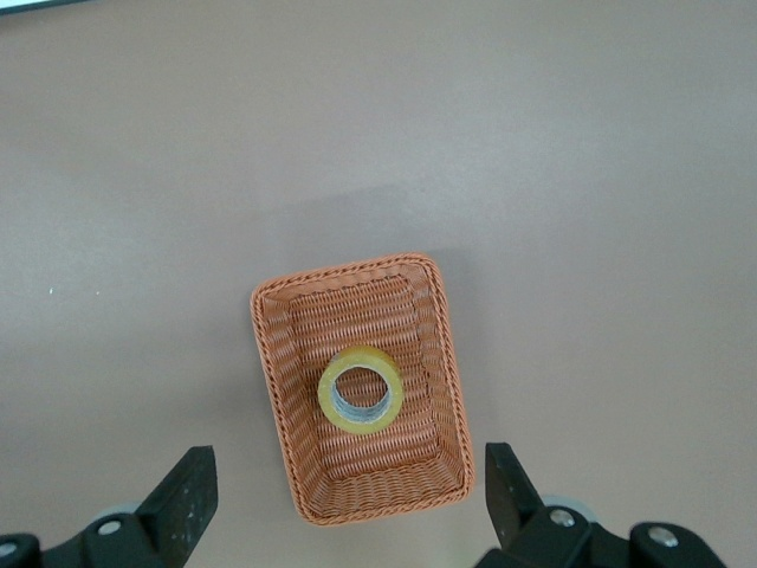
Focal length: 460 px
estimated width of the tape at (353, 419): 4 inches.
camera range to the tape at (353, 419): 24 inches.
